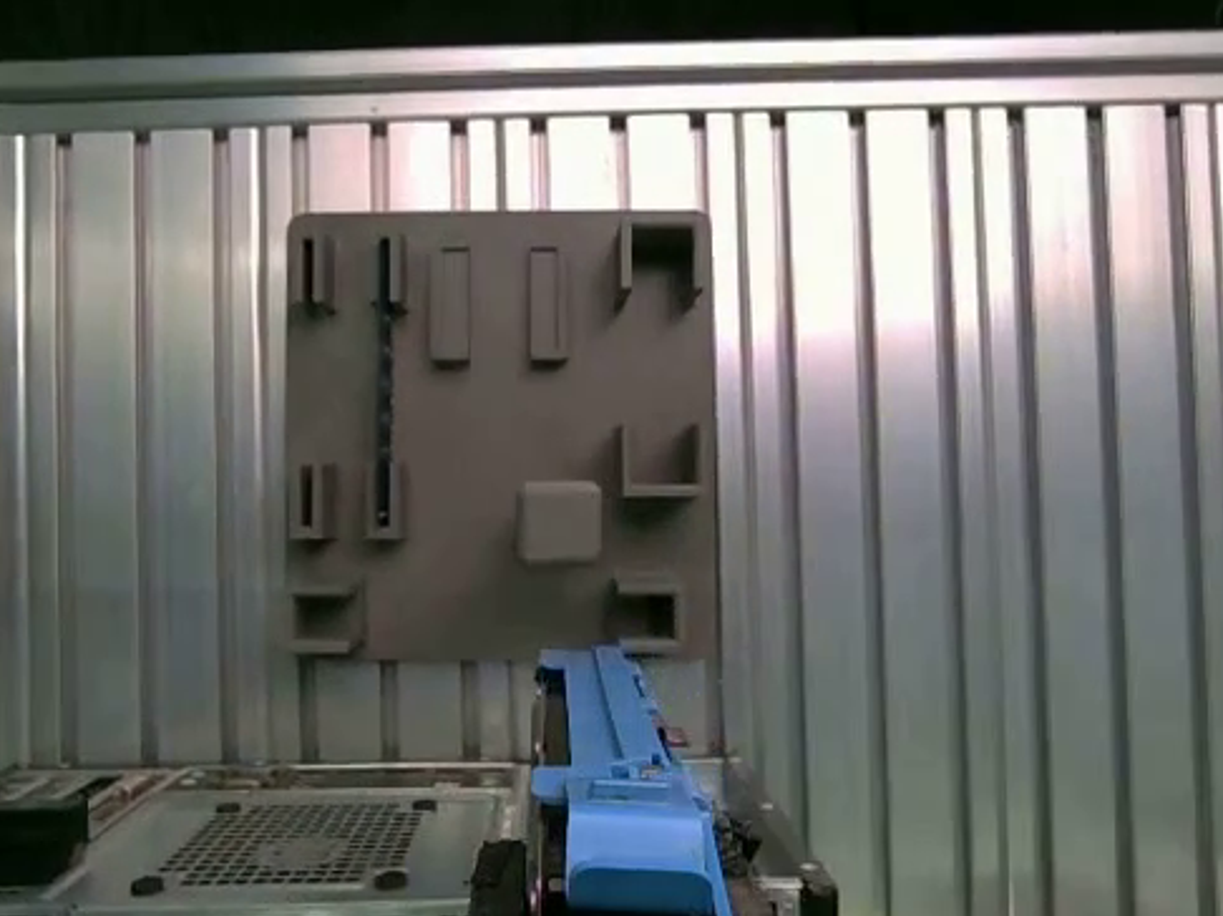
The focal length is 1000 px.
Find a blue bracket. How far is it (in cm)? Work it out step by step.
Position in the image: (642, 849)
Edges: (568, 864), (715, 847)
Size in the image = √((715 − 568)² + (864 − 847)²) = 148 px
True size ≈ 2.0 cm
Depth = focal length × true size ÷ size in the image = 1000 × 2.0 ÷ 148 = 13.5 cm
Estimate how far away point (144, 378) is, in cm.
49.0
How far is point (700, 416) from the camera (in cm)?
48.3
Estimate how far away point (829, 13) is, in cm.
129.2
